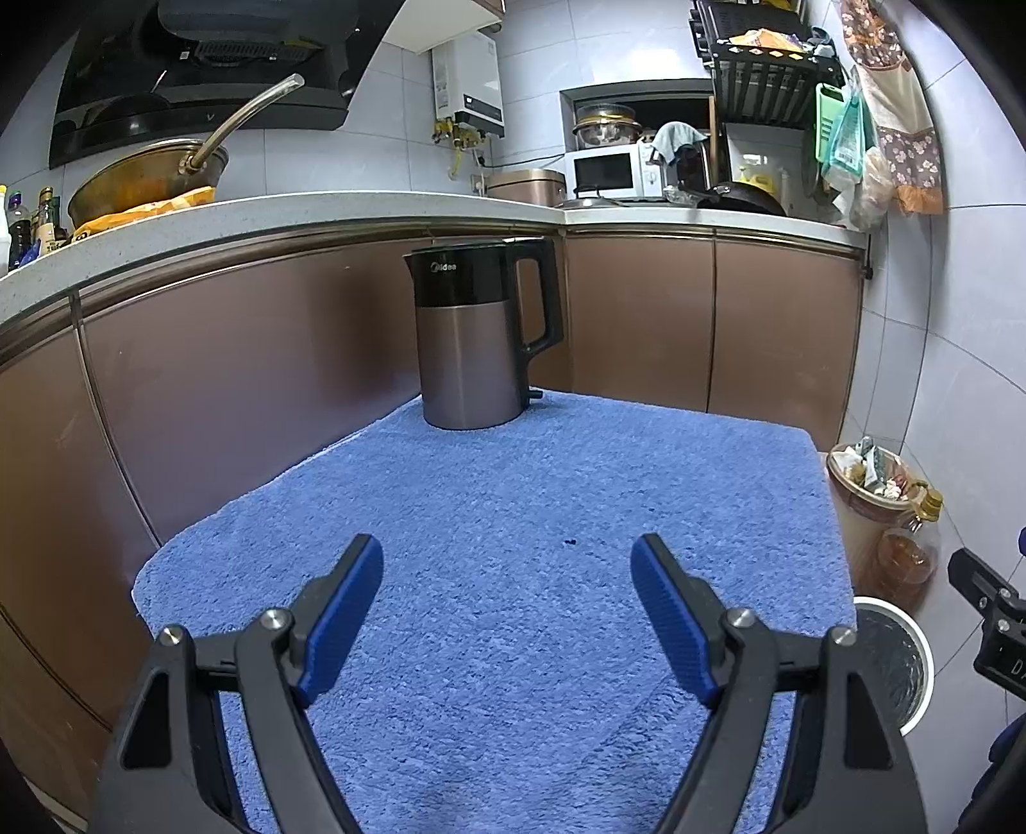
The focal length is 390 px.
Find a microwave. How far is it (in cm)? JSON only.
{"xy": [621, 172], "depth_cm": 131.0}
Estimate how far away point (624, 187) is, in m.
1.336
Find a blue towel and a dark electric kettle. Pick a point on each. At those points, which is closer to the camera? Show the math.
Blue towel: at (507, 690), depth ~ 19.1 cm
Dark electric kettle: at (472, 351), depth ~ 48.7 cm
Depths: 19.1 < 48.7
Closer to the camera: blue towel
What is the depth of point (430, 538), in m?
0.326
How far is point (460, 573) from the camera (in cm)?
28.5
